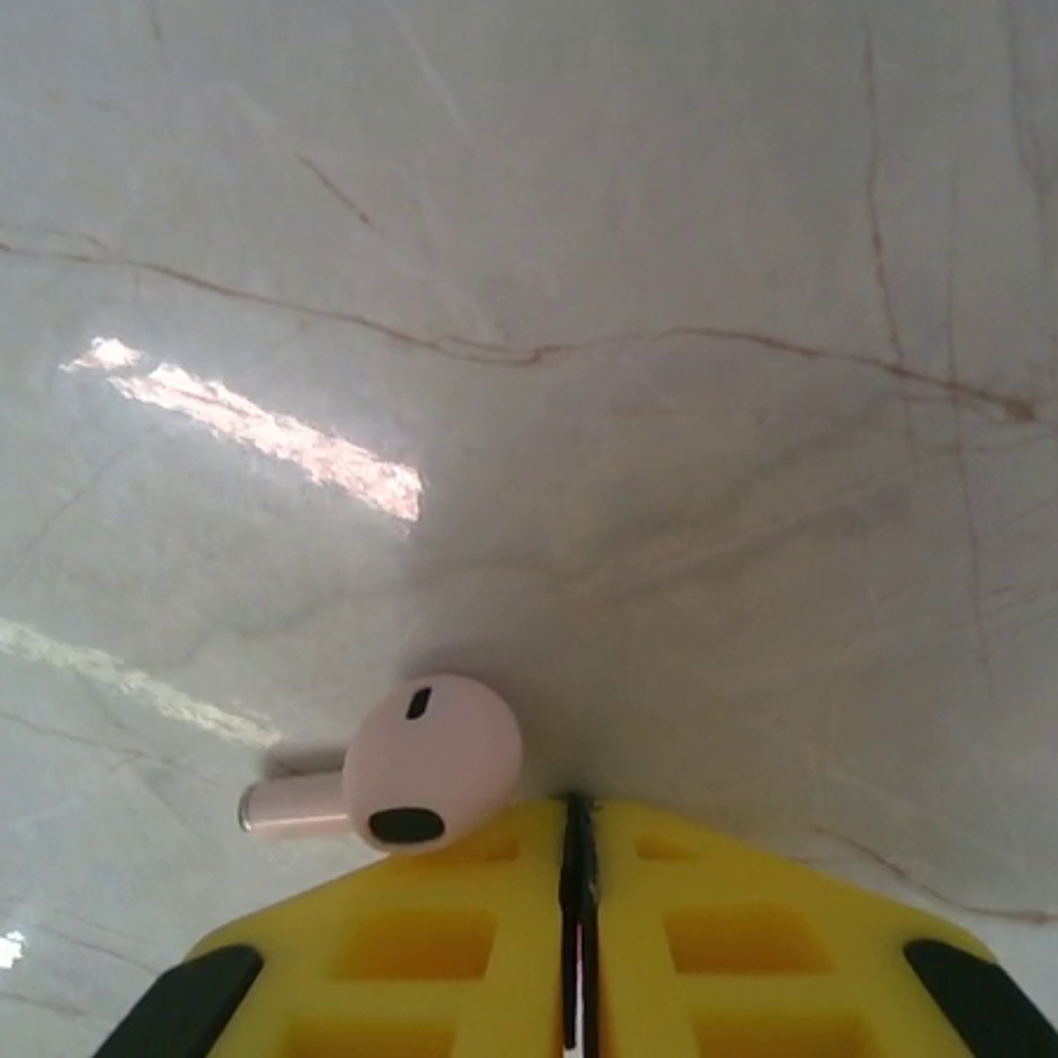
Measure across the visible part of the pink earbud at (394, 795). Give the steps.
Actual span ≈ 1.2 cm
Edge pixels: (355, 737), (431, 849)
Apparent span = √((431 − 355)² + (849 − 737)²) = 135 px
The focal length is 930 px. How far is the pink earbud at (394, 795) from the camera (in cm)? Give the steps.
Depth = focal length × actual span / apparent span = 930 × 1.2 / 135 = 8.3 cm
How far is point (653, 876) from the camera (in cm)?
7.2
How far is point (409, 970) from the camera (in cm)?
7.0
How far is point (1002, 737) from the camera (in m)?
0.08
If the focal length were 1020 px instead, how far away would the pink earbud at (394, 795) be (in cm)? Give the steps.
Depth = focal length × actual span / apparent span = 1020 × 1.2 / 135 = 9.1 cm
